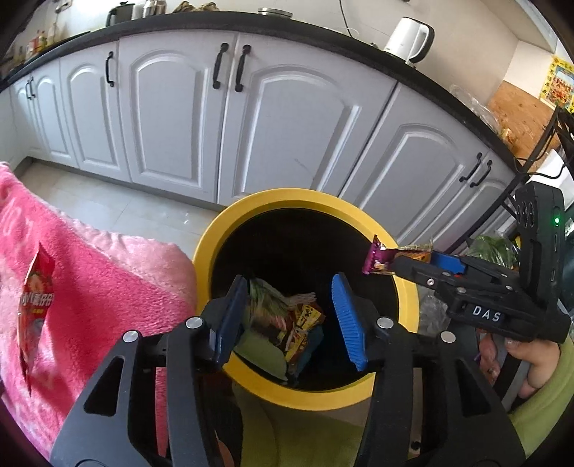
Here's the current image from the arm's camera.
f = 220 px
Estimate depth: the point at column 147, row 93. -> The distance from the camera to the point at column 147, row 93 is 46.7 centimeters.
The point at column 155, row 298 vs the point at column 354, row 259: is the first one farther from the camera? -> nope
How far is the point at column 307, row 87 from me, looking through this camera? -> From where the picture was taken, the point at column 307, row 87 is about 45.2 centimeters away.
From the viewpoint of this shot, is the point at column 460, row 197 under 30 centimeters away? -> nope
